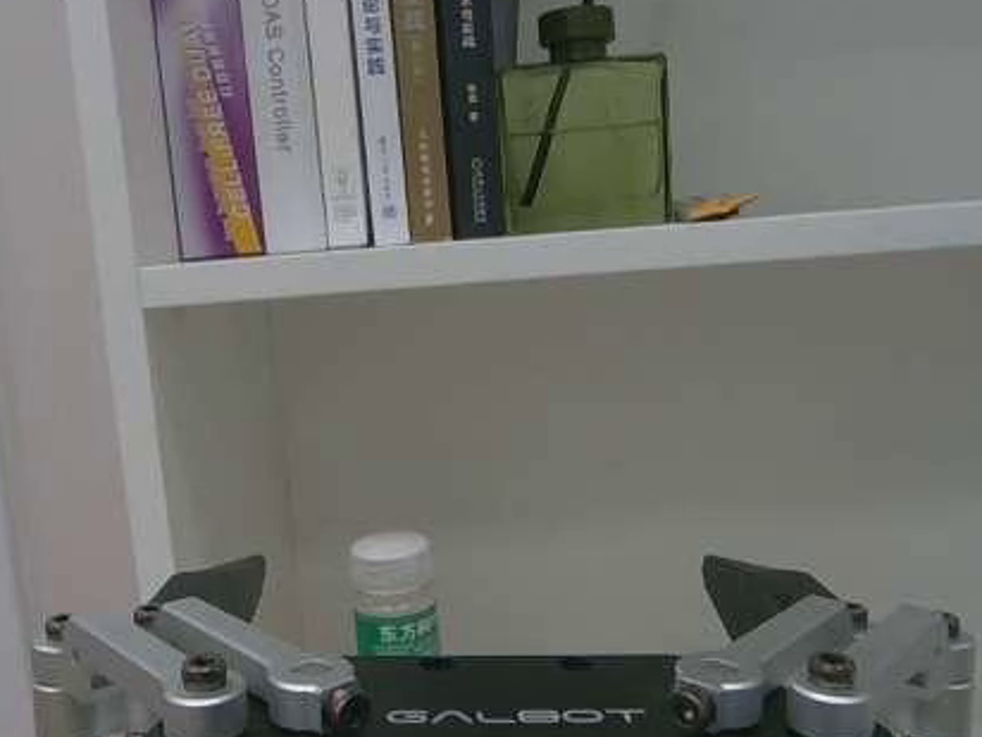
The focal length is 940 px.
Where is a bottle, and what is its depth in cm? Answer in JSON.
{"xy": [389, 561], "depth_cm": 44.4}
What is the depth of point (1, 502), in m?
0.68
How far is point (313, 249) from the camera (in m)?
0.46
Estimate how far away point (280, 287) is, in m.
0.41
